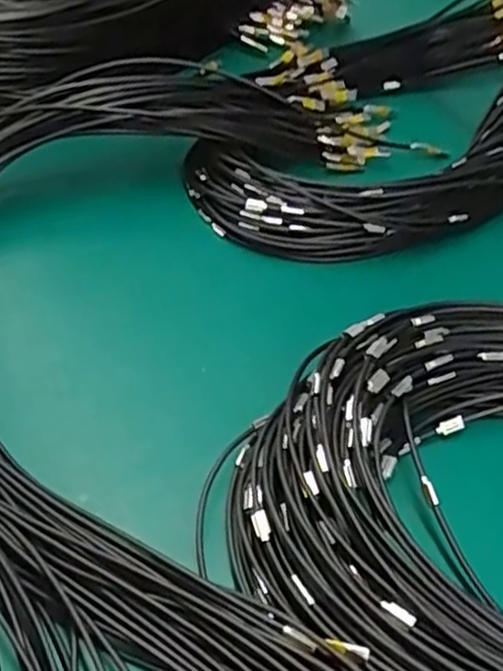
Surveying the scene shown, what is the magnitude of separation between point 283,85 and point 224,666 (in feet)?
1.687

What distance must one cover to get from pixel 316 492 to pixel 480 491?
13.2cm

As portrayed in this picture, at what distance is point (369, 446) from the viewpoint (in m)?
0.393

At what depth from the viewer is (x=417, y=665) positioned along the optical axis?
32.0 centimetres

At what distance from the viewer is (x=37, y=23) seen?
0.658 metres

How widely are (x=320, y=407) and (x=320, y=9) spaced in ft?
1.890

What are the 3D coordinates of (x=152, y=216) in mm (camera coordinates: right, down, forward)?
(-86, -101, 609)

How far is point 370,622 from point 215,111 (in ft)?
1.405

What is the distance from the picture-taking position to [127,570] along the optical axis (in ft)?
1.123

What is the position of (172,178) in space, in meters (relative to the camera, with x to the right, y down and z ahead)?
(-0.070, -0.135, 0.625)

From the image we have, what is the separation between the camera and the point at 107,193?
0.617m

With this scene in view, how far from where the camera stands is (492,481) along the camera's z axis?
44.9 centimetres

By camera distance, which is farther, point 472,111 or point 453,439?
point 472,111

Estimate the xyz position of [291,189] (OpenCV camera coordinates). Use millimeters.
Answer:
(31, -116, 585)

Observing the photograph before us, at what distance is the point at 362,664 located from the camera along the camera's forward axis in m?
0.317

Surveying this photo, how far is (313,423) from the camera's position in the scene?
1.311 ft

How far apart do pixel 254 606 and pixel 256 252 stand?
1.029ft

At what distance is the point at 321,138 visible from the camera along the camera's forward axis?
2.104 ft

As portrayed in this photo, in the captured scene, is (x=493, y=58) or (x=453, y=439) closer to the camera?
(x=453, y=439)

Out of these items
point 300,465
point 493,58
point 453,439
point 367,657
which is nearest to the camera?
point 367,657

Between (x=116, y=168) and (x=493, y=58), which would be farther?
(x=493, y=58)

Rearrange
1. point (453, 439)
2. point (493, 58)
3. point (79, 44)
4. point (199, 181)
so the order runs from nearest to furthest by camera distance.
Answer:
point (453, 439) → point (199, 181) → point (79, 44) → point (493, 58)

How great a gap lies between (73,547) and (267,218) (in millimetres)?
308
